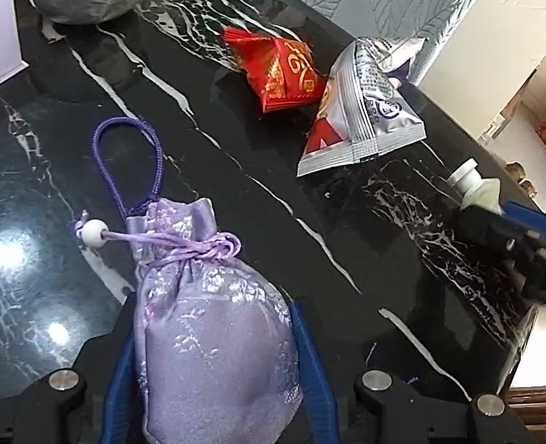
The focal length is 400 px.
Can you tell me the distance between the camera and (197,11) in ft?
0.855

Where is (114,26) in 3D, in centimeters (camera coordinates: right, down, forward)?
(-10.2, -13.0, 22.5)

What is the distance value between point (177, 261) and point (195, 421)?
41mm

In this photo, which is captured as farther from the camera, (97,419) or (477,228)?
(477,228)

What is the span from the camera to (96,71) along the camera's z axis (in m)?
0.200

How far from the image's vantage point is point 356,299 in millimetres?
175

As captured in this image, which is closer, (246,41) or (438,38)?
(246,41)

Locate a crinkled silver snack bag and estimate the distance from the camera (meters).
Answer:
(360, 112), 0.184 meters

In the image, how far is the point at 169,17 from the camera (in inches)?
9.69

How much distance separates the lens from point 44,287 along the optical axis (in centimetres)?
13.4

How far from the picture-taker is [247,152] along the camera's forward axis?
0.200m

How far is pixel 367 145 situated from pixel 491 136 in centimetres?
187.6

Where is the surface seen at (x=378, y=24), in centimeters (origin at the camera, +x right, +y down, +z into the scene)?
(15.2, -26.3, 48.1)

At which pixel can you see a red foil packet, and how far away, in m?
(282, 67), 0.202 m

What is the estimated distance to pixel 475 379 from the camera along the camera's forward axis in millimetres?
172

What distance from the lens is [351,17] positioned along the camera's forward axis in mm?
494

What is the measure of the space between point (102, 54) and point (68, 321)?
161mm

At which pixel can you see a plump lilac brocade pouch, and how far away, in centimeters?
(211,345), 8.8 centimeters

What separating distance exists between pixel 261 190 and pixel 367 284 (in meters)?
0.067
